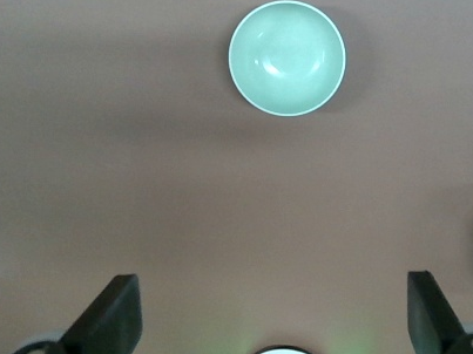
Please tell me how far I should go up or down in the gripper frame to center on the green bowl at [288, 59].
It's 3.1 inches up.

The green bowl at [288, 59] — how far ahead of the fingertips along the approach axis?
Close to 16.4 inches.

